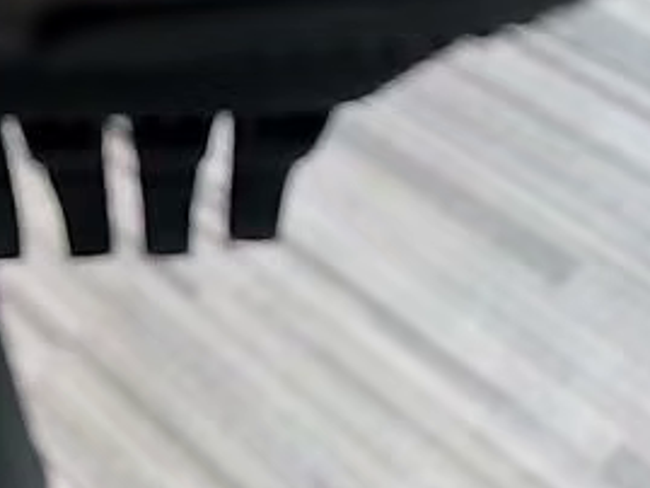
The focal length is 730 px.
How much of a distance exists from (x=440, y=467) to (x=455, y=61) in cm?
37.0

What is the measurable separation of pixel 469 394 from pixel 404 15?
1.923 feet

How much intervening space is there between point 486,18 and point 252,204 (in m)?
0.08

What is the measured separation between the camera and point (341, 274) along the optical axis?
648mm

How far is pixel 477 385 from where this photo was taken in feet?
2.05

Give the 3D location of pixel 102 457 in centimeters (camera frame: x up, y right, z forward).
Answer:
(-18.0, -18.5, 58.3)

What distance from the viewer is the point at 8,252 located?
5.12 inches

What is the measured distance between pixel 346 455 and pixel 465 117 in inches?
12.75

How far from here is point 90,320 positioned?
0.62 meters

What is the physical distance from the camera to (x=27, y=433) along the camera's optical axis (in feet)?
0.28

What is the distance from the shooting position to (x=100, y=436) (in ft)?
1.93

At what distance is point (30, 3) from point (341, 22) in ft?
0.08

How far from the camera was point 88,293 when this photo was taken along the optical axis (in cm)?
63.0

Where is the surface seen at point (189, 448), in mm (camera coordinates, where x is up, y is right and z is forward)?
(-169, -111, 588)

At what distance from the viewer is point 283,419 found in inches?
23.65

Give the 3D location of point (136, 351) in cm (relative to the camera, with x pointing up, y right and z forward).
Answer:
(-9.4, -16.4, 61.5)

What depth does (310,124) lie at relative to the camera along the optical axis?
114 mm

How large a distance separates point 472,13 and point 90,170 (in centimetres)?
8.4
